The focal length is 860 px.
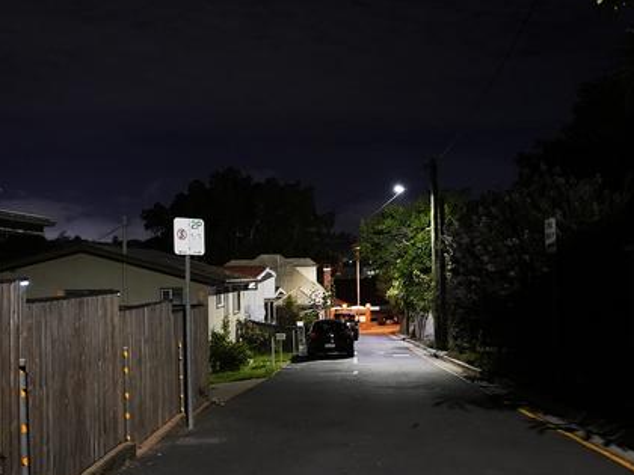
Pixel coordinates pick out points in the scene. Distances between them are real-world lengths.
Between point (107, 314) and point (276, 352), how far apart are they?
28.9 m

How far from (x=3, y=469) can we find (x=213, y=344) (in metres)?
22.1

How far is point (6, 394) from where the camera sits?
23.2 feet

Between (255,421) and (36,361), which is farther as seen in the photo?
(255,421)

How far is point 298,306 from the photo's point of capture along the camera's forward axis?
214 ft

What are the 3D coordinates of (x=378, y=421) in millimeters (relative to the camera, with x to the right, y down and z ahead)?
(947, 2847, 13222)

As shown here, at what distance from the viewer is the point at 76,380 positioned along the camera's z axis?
877cm

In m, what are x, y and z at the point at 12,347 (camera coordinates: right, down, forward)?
(-2.52, 0.91, 7.19)

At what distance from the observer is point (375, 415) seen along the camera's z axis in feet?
46.0

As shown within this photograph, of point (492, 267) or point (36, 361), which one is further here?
point (492, 267)

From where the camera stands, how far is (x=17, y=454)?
7228 millimetres

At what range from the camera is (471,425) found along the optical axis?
12502 mm

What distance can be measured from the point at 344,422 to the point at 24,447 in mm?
6639

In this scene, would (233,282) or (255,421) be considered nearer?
(255,421)

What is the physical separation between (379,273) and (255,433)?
44.3 metres

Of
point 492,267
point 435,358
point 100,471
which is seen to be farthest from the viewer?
point 435,358

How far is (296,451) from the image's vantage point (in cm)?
1059

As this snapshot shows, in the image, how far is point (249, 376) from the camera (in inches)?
968

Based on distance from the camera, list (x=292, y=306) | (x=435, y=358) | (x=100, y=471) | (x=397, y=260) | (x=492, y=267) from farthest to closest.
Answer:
(x=292, y=306), (x=397, y=260), (x=435, y=358), (x=492, y=267), (x=100, y=471)

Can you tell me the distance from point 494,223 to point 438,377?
423 centimetres

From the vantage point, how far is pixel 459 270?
2531 cm

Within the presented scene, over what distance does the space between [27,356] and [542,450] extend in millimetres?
6115

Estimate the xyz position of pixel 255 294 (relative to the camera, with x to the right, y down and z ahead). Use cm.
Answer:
(-365, 344, 5145)
